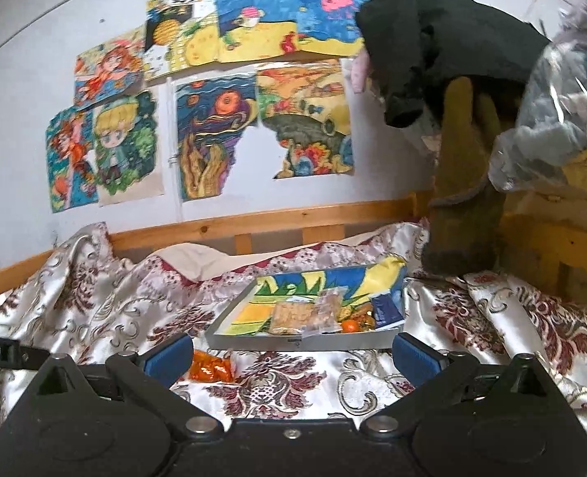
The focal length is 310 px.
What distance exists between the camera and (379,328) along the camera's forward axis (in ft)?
1.41

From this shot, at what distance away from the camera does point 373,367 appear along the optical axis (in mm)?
402

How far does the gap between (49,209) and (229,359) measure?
3.215 ft

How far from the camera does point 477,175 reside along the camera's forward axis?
1.383 ft

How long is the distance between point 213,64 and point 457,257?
0.86 metres

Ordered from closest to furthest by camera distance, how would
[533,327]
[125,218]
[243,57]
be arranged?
1. [533,327]
2. [243,57]
3. [125,218]

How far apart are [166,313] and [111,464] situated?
74.3cm

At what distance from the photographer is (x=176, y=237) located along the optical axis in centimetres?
86.3

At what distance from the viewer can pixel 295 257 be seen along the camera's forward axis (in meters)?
0.77

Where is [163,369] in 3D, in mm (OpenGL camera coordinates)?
(-48, -47, -98)

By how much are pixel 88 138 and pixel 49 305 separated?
0.66 meters

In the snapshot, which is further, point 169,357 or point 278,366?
point 278,366

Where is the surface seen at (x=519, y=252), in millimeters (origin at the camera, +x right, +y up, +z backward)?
(400, -17, -440)

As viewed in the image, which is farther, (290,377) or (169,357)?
(290,377)

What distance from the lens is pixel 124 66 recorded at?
818 mm

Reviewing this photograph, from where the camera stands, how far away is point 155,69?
821mm

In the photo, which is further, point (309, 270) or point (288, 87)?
point (288, 87)

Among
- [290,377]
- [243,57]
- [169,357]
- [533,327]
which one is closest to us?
[169,357]

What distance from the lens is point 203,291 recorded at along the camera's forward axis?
0.78 m

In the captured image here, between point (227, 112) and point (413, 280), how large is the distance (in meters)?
0.70

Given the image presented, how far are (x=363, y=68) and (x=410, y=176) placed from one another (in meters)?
0.39

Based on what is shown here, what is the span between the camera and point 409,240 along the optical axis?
669 millimetres

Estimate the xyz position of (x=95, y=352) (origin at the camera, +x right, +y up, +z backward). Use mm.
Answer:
(-353, -195, -439)
